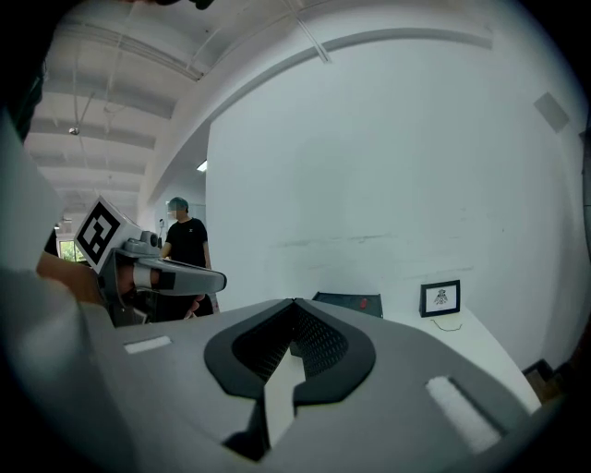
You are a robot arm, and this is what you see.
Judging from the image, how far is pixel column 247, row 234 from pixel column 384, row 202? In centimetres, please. 64
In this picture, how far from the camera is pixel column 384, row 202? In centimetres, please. 42
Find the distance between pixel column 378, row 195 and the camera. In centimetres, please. 43
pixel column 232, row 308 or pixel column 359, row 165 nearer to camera pixel column 359, row 165
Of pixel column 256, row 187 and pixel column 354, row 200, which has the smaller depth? pixel column 354, row 200
